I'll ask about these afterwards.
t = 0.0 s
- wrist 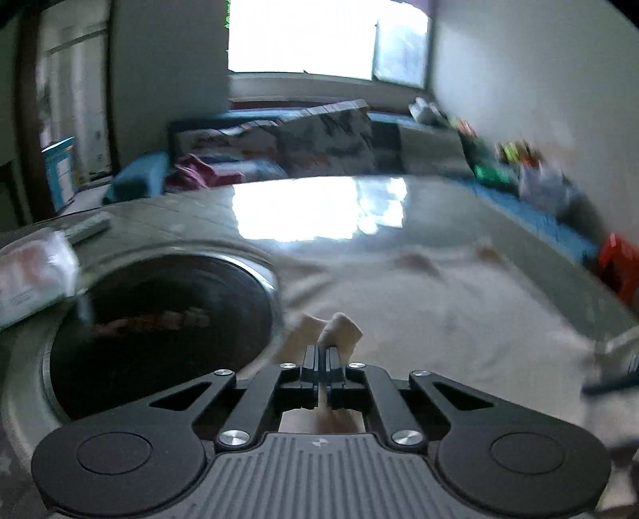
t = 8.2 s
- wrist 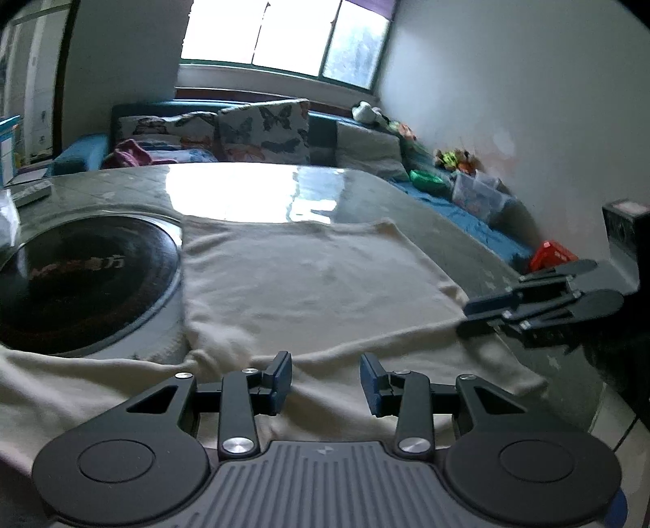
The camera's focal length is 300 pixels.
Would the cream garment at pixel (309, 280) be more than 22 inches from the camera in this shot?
No.
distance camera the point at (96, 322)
6.8 inches.
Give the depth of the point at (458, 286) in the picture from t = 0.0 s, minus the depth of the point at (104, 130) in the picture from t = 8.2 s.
-37.3 inches.
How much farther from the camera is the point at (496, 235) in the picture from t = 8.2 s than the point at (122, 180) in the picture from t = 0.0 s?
26.3 inches.
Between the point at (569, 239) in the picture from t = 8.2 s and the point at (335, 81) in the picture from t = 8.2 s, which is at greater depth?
The point at (335, 81) in the picture from t = 8.2 s.
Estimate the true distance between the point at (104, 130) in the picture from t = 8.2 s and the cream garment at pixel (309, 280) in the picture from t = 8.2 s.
71.8 inches.
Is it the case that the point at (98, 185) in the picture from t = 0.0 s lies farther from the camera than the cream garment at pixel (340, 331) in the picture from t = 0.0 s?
Yes.
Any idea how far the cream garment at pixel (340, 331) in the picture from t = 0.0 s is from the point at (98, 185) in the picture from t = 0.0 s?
141.0 inches.
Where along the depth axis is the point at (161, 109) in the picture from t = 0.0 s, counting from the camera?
53.4 inches.
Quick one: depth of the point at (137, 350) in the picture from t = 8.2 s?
6.5 inches.
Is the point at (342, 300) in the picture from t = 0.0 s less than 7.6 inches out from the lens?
No.
